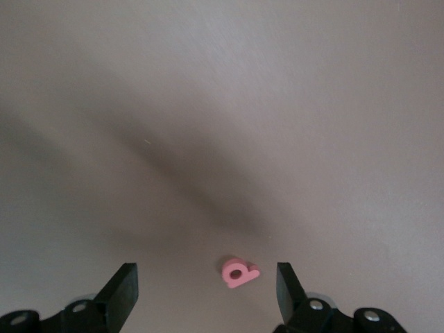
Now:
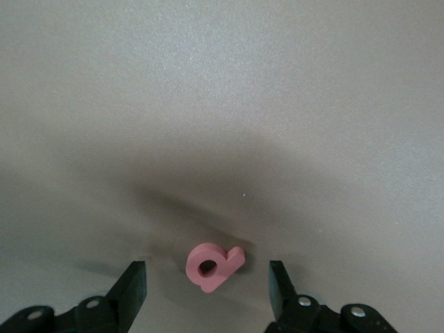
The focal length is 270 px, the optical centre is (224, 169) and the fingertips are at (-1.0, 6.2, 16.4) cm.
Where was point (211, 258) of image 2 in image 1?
[239, 269]
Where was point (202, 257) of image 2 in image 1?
[233, 267]
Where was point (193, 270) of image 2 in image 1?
[226, 273]
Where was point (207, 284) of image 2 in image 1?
[232, 282]
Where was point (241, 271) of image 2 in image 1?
[257, 278]
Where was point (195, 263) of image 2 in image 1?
[228, 270]
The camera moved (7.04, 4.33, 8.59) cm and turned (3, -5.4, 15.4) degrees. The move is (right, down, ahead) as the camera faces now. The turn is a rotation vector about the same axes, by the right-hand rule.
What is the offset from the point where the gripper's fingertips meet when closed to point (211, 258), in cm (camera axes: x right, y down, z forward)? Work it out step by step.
In image 1: (239, 269)
Lens distortion: small
Without the rotation = (239, 269) rotated by (-3, 5.4, -15.4) degrees = (294, 275)
Disparity in x = 294 - 211 = 83 px
Pixels from centre = 294 - 224 = 70 px
Depth = (focal length * move right - pixels from centre * move ahead) / disparity = (270 * 7.04 - 70 * 8.59) / 83 = (1900.8 - 601.3) / 83 = 1299.5 / 83 = 15.7 cm
Right of the camera = (x - centre x) * depth / focal length = (211 - 224) * 15.7 / 270 = -0.8 cm
Down from the camera = (y - centre y) * depth / focal length = (258 - 169) * 15.7 / 270 = 5.2 cm
Offset = (right, down, depth) - fingertips = (-0.8, 5.2, 15.7) - (-1.0, 6.2, 16.4) = (0.2, -1.0, -0.7) cm
Between the fingers? maybe
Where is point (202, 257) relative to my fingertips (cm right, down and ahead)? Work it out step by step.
In image 1: (233, 267)
Lens distortion: small
Without the rotation = (233, 267) rotated by (-3, 5.4, -15.4) degrees = (287, 275)
Disparity in x = 287 - 202 = 85 px
Pixels from centre = 287 - 224 = 63 px
Depth = (focal length * move right - pixels from centre * move ahead) / disparity = (270 * 7.04 - 63 * 8.59) / 85 = (1900.8 - 541.17) / 85 = 1359.63 / 85 = 16.0 cm
Right of the camera = (x - centre x) * depth / focal length = (202 - 224) * 16.0 / 270 = -1.3 cm
Down from the camera = (y - centre y) * depth / focal length = (257 - 169) * 16.0 / 270 = 5.2 cm
Offset = (right, down, depth) - fingertips = (-1.3, 5.2, 16.0) - (-1.0, 6.2, 16.4) = (-0.3, -1.0, -0.4) cm
Between the fingers? maybe
